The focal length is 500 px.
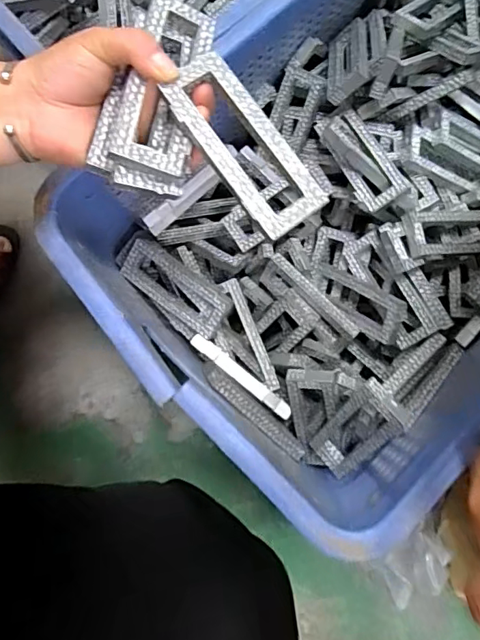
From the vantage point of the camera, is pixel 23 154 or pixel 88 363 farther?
pixel 88 363

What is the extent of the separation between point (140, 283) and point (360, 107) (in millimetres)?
277

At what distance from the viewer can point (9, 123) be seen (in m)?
0.275

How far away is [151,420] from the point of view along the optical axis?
2.106ft

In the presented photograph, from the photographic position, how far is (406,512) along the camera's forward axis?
0.343m

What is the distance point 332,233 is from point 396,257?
97mm

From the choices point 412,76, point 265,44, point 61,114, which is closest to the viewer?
point 61,114

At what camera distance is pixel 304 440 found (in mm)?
493

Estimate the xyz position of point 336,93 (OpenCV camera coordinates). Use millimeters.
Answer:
(91, -215, 436)

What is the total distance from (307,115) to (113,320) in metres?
0.278

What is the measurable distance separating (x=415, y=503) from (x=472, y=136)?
0.361m

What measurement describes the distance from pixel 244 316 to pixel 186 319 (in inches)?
2.30

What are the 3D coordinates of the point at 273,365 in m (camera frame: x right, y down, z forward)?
(0.033, 0.039, 0.487)

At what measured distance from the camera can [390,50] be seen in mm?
413

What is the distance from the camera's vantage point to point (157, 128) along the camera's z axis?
0.996ft

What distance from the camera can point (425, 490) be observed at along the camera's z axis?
13.50 inches

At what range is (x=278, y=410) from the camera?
0.483 meters

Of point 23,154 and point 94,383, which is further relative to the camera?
point 94,383

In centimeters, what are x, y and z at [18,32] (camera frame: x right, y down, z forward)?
(-18.8, -24.3, 39.5)

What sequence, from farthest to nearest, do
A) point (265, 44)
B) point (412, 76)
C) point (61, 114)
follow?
point (412, 76), point (265, 44), point (61, 114)

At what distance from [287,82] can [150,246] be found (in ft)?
0.707

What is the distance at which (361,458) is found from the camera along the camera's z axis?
0.451 m

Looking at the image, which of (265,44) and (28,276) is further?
(28,276)
